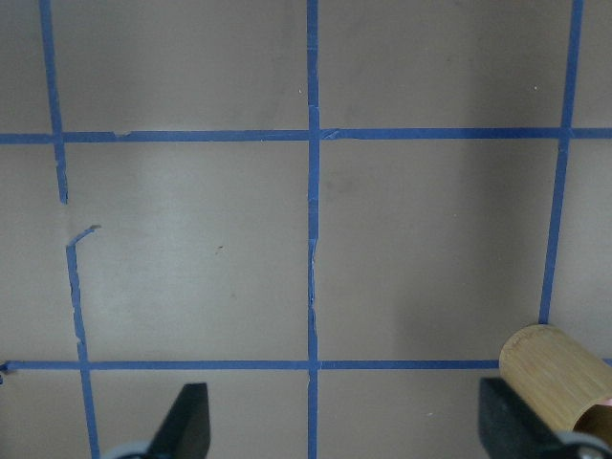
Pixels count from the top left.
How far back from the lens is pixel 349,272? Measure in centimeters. 44.5 cm
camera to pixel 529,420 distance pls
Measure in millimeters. 117 mm
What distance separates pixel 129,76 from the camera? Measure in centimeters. 40.8 cm
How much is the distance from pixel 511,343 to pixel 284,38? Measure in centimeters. 37.0 cm
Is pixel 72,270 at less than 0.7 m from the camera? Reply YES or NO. YES
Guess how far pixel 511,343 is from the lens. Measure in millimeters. 452 mm
